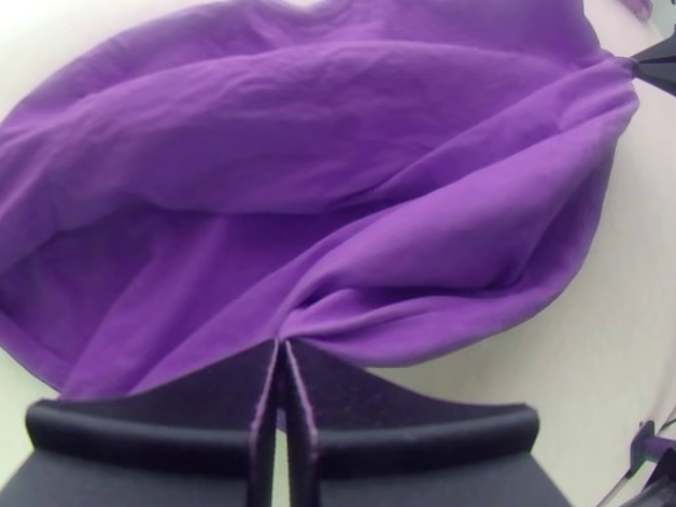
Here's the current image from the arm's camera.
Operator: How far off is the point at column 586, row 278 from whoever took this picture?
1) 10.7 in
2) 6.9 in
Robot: 1)
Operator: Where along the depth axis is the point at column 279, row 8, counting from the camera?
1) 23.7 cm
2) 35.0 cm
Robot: 1)
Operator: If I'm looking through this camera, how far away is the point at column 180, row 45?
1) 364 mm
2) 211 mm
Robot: 2)
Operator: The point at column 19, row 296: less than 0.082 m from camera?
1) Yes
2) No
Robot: 2)
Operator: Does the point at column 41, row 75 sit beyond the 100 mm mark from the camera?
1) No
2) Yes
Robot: 2)
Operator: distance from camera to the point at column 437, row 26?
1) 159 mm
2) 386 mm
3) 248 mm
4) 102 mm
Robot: 3)
